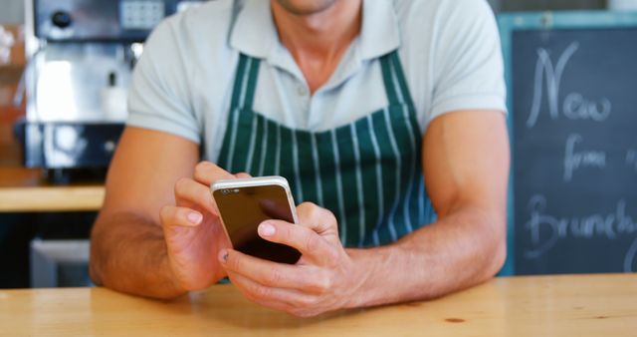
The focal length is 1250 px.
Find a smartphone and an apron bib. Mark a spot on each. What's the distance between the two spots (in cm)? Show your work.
Smartphone: at (255, 211), depth ~ 126.8 cm
Apron bib: at (338, 161), depth ~ 183.1 cm
Offset across the image ~ 10.8 cm
Depth offset = 183.1 - 126.8 = 56.3 cm
Distance = sqrt(offset across the image**2 + depth offset**2) = sqrt(10.8**2 + 56.3**2) = 57.3 cm
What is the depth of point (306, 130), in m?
1.82
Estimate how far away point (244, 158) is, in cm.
187.5
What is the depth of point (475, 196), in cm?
163.3
